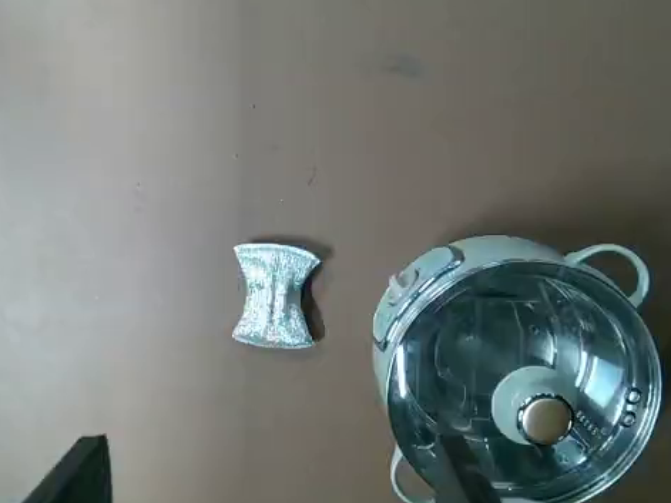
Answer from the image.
Q1. Tell me if point 110,116 is nearer to the camera than 24 cm.
A1. No

Q2. What is the true 3D distance from point 110,116 to point 39,285, in cm? Just the number.
A2. 21.4

Q3. What is the distance between the camera and point 39,285, in cm? Just the number.
A3. 62.1

Q4. How far away does point 37,167 sit from the point where this was shot, in cm? Just the number.
A4. 59.9

Q5. Distance between point 354,104 and point 610,255 please
Give it in cm. Just the number.
A5. 31.7

Q6. How far is it from point 165,238 over to point 56,258, in cm? Just the number.
A6. 13.2

